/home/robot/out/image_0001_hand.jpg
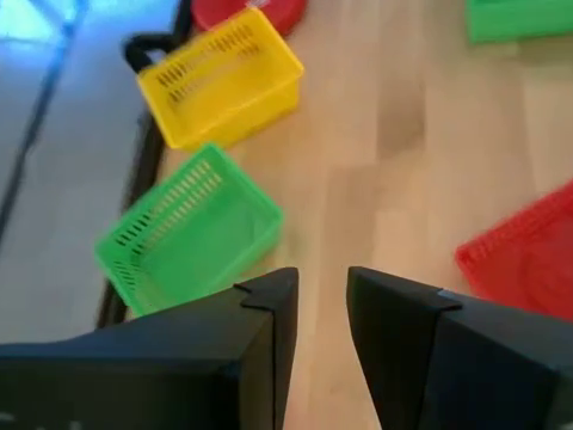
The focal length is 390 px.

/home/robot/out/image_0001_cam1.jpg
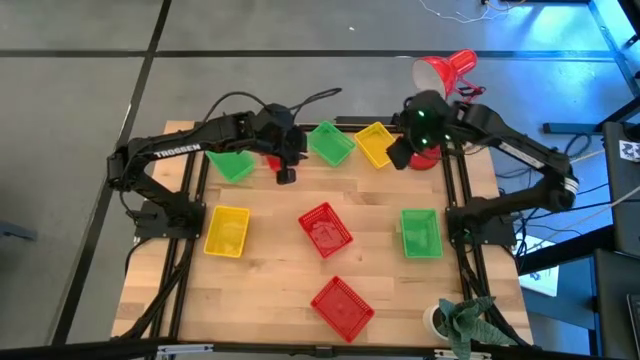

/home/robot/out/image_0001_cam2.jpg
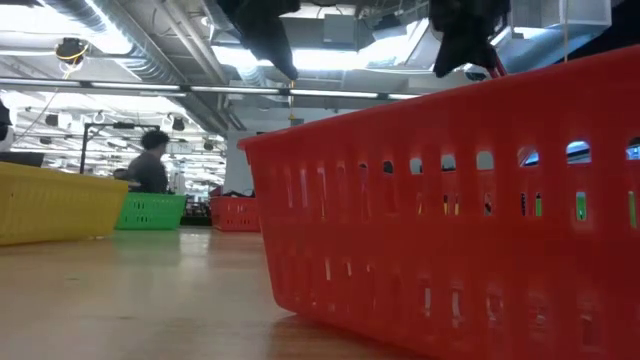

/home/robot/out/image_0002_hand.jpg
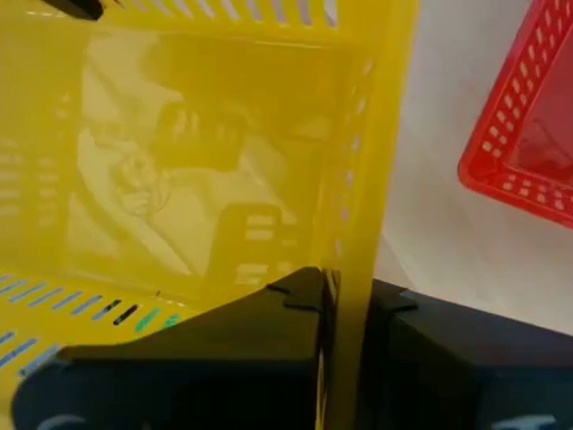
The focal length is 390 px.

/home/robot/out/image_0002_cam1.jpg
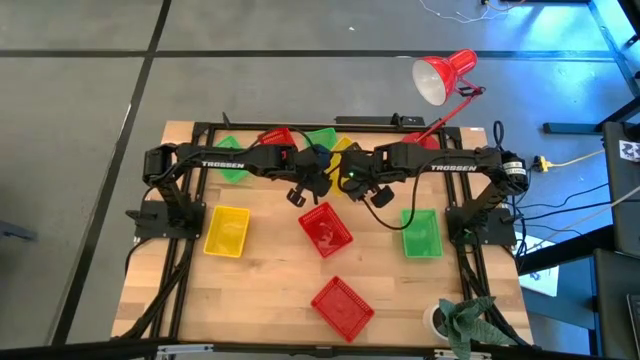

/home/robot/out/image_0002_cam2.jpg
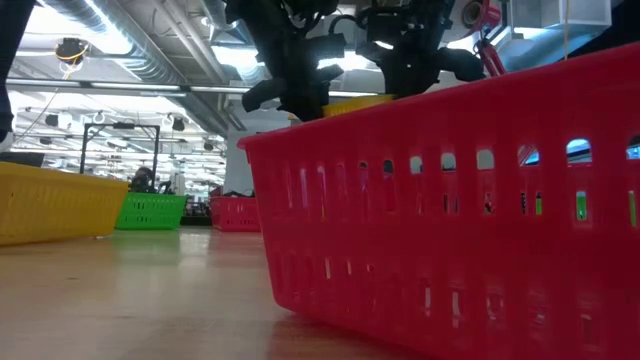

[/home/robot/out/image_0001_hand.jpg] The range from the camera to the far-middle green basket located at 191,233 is 41.8 cm.
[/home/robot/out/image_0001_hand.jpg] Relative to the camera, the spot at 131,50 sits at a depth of 50.5 cm.
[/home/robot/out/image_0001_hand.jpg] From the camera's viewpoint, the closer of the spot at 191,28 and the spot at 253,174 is the spot at 253,174.
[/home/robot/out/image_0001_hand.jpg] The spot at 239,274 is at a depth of 38.1 cm.
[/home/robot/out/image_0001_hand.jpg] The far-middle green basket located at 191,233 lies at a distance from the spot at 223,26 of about 23.5 cm.
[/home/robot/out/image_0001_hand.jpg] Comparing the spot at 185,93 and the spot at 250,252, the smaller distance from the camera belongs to the spot at 250,252.
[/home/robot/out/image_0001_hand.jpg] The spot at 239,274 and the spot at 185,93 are 24.4 cm apart.
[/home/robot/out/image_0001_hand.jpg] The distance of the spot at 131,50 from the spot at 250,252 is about 33.5 cm.
